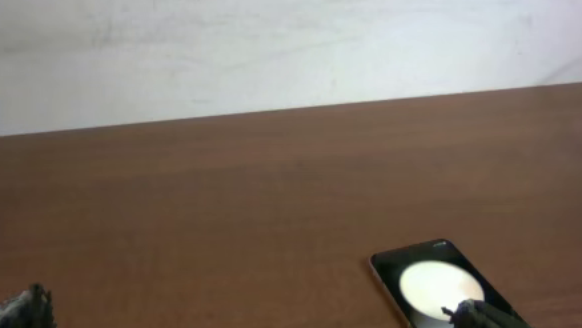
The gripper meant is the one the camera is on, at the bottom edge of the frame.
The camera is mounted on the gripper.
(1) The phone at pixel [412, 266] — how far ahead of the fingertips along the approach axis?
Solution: 19.7 cm
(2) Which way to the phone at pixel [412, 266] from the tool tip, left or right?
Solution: Right
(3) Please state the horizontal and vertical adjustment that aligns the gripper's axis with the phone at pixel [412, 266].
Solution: 11.8 cm right, then 14.4 cm down
